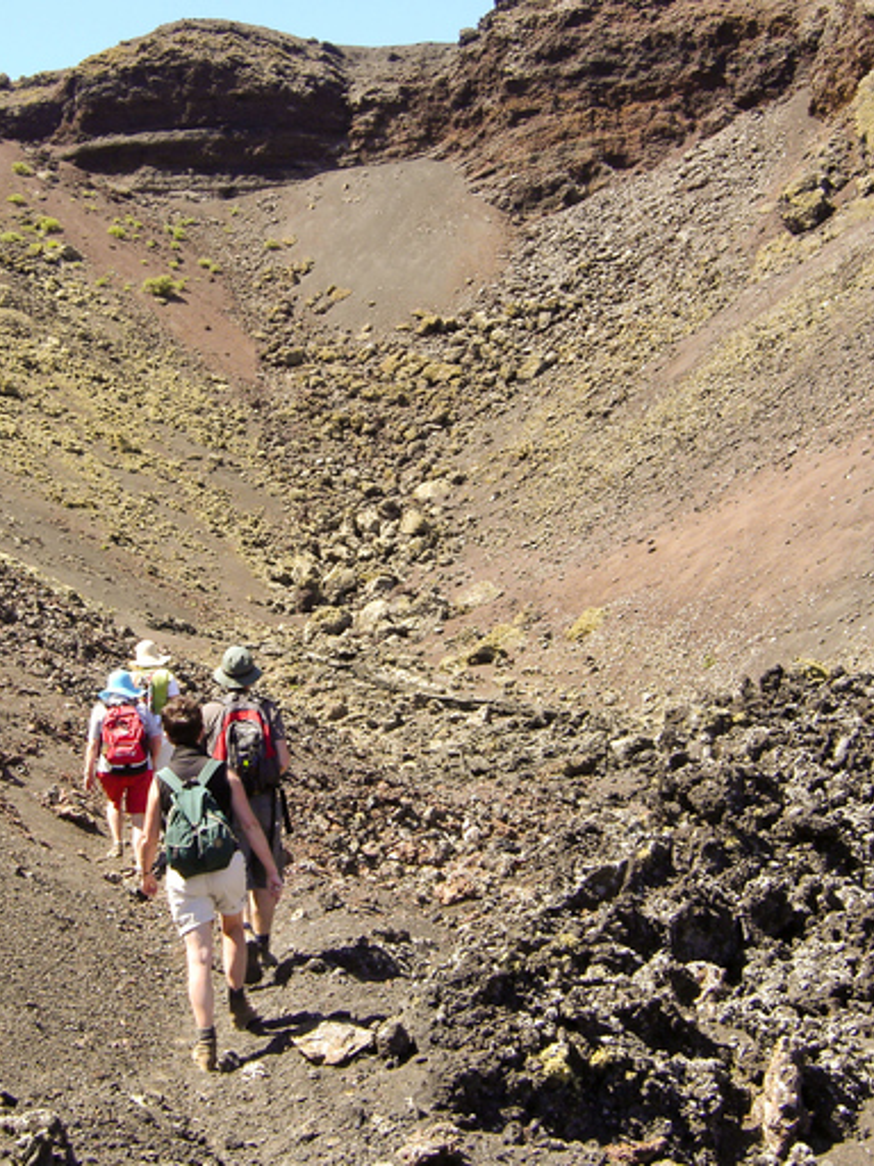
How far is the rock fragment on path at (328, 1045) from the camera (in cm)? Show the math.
Edge pixels: (309, 1061), (369, 1028)
True span: about 31.7 cm
Apparent span = sqrt((369 - 309)^2 + (1061 - 1028)^2) = 68 px
Focal length: about 1230 px
Depth = focal length * true span / apparent span = 1230 * 31.7 / 68 = 573.4 cm
